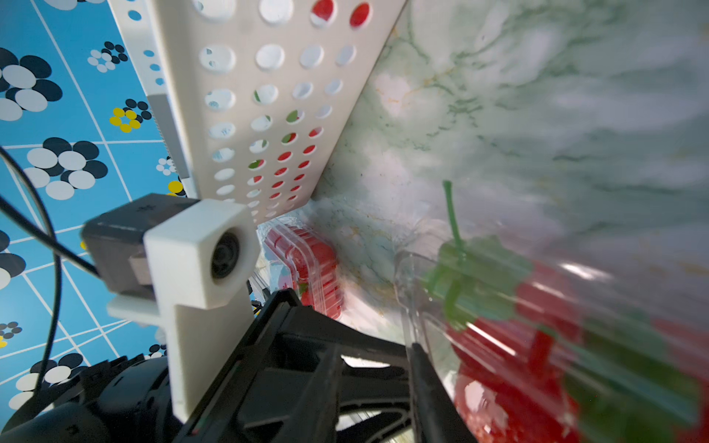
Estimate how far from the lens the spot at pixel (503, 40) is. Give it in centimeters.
7.5 cm or so.
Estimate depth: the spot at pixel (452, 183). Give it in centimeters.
I'd estimate 10.2 cm.
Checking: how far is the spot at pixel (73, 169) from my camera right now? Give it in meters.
It's about 0.488 m away.
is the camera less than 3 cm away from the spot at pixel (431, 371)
No
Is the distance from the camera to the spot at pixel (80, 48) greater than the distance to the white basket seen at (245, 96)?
Yes
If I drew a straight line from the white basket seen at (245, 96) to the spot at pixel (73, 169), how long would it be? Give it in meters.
Roughly 0.668 m.
